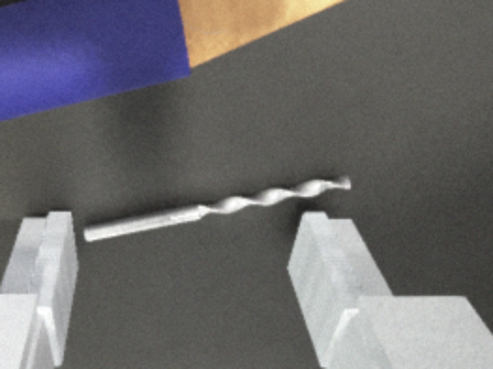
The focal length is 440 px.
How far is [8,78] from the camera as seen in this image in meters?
0.063

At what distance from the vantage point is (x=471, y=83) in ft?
0.359

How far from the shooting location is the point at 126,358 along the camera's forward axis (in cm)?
15.1

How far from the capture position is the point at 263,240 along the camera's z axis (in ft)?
0.416

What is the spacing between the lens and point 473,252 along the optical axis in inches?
5.88

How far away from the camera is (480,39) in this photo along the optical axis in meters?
0.103
